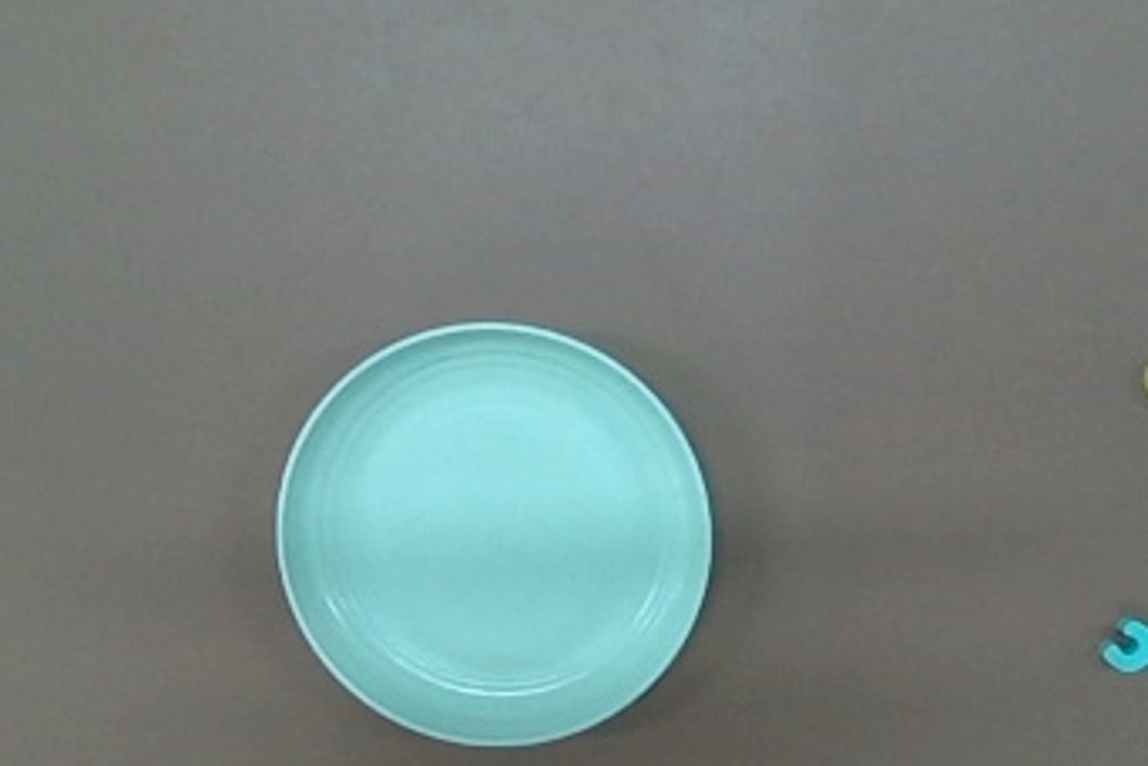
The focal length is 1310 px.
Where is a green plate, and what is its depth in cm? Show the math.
Pixel: (495, 532)
Opposite edges: (276, 535), (713, 535)
Apparent span = 713 - 276 = 437 px
Actual span ≈ 19.9 cm
Distance = focal length * actual span / apparent span = 1310 * 19.9 / 437 = 59.7 cm
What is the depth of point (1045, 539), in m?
0.611
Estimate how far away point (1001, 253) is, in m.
0.586
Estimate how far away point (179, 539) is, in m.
0.621
